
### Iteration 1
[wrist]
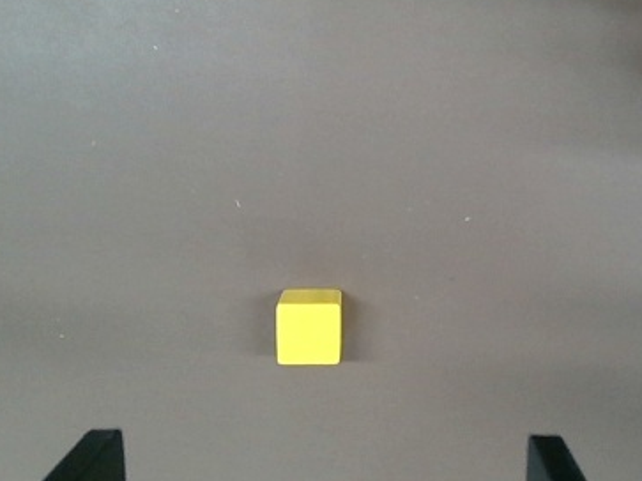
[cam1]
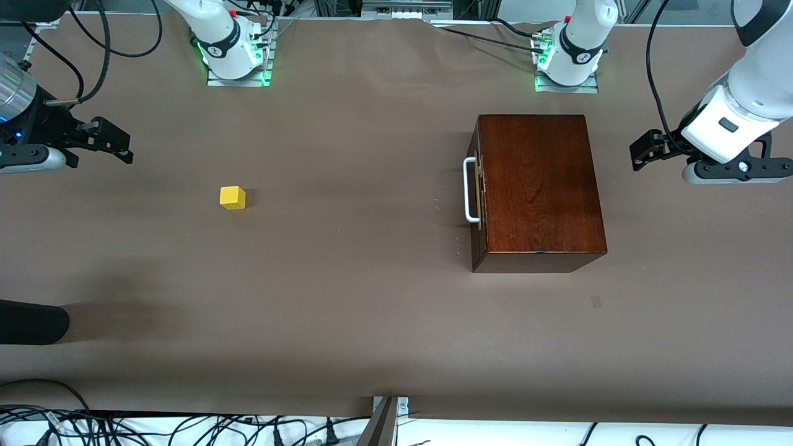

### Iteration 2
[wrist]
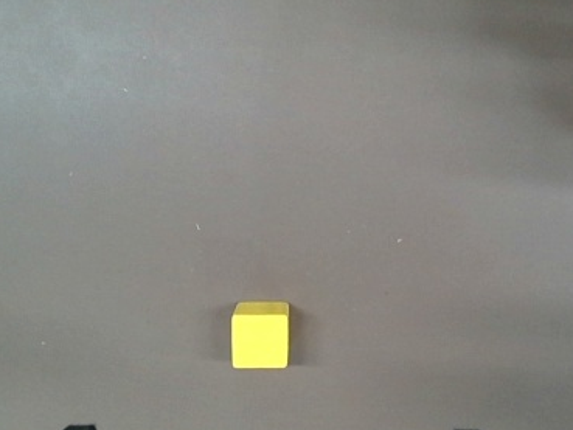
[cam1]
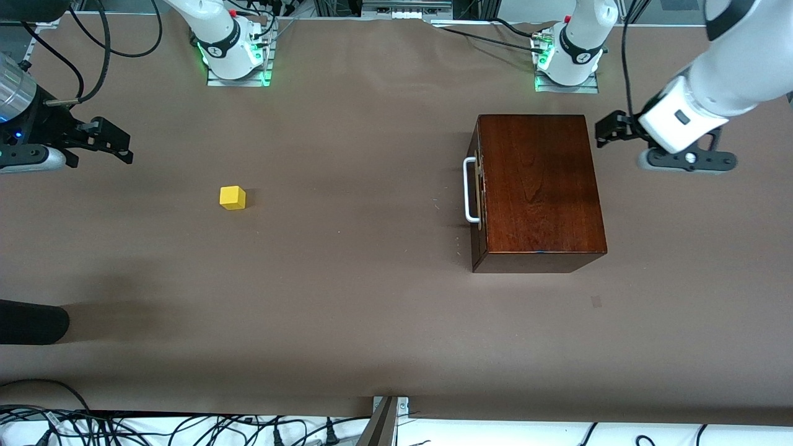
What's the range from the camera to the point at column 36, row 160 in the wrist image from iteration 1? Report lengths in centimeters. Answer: About 58.6 centimetres
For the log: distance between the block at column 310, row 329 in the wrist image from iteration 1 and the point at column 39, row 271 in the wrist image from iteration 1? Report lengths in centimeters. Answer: About 24.4 centimetres
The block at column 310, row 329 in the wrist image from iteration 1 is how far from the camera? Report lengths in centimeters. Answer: About 53.5 centimetres
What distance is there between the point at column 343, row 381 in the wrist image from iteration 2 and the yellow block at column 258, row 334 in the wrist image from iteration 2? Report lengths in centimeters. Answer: About 11.2 centimetres
